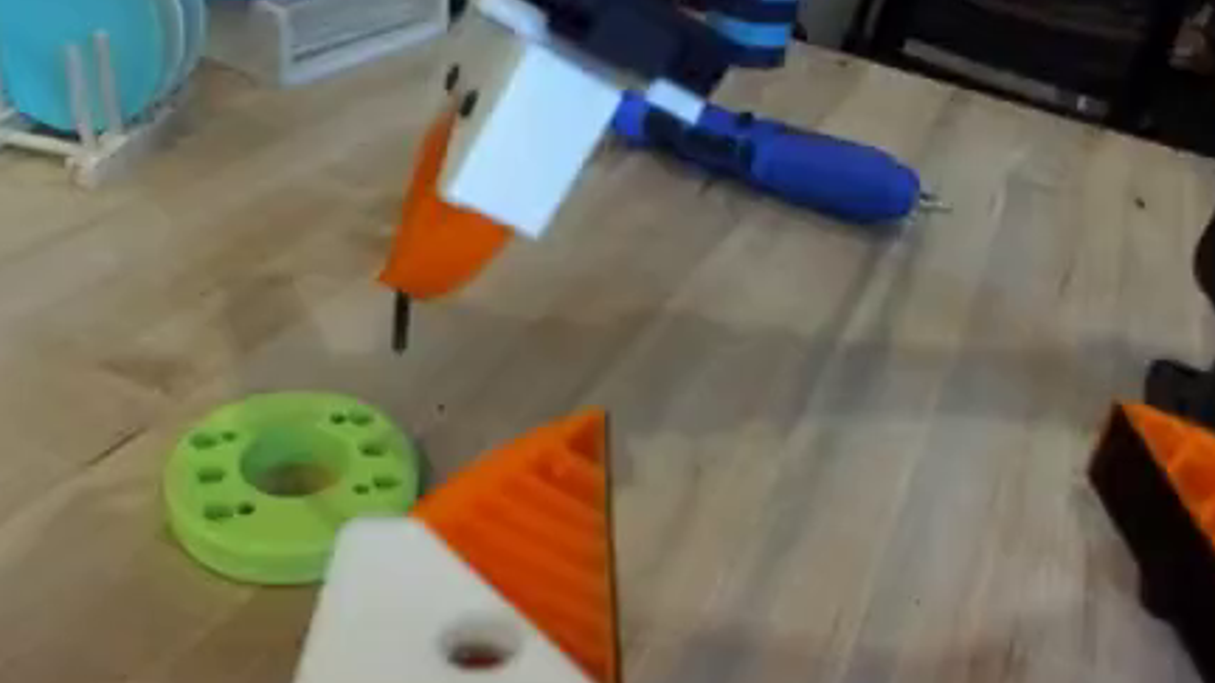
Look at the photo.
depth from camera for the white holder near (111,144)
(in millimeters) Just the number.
567

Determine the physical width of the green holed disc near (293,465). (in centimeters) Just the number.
8.8

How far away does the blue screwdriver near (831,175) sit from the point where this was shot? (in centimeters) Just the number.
64.7

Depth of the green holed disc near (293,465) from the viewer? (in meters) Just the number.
0.404

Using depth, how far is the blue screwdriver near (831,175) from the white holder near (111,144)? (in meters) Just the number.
0.423

